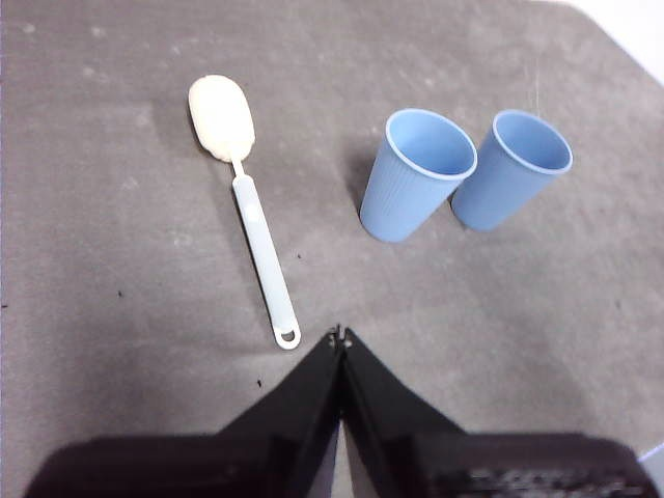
The cup brush @ 254,223 is at a depth of thirty-nine centimetres.
From the lens, the table @ 125,342 is about thirty-two centimetres away.
In this photo, of the point at 145,153 and the point at 109,417, the one closer to the camera is the point at 109,417.
Between the point at 221,355 and the point at 137,145, the one closer to the camera is the point at 221,355.
From the table @ 125,342 to the point at 375,353 it is eighteen centimetres.
Looking through the camera, the point at 402,461 is about six centimetres away.
Straight-line distance, the point at 109,417 to the cup brush @ 254,223: seventeen centimetres.
The point at 375,353 appears at a camera distance of thirty-eight centimetres.
